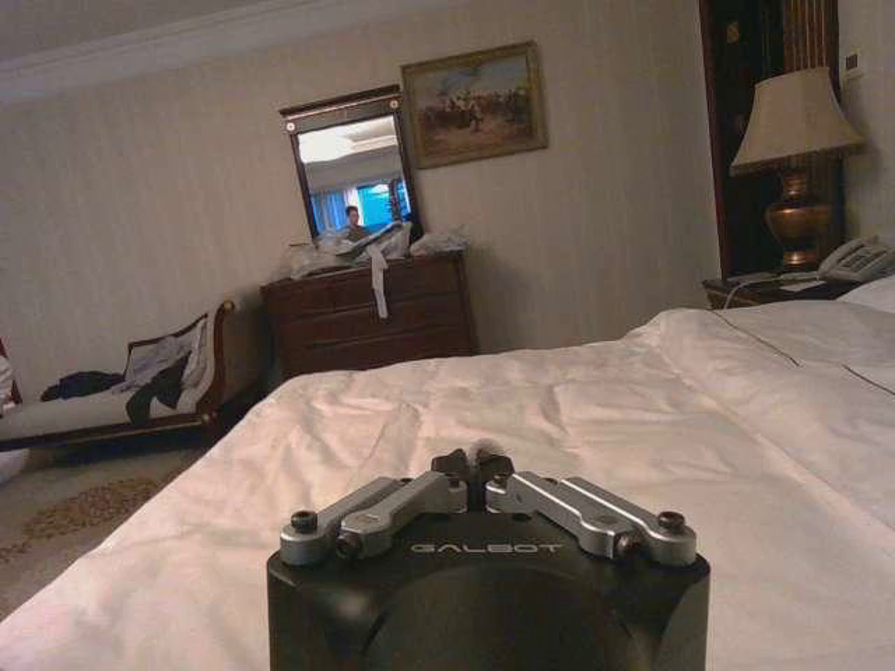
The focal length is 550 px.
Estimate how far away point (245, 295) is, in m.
3.023
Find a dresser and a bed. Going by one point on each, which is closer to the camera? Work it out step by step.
Dresser: pixel (367, 326), depth ≈ 315.6 cm
Bed: pixel (560, 421), depth ≈ 105.7 cm
Comparison: 105.7 < 315.6
Closer to the camera: bed
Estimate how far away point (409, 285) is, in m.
3.095
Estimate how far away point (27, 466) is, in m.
3.553
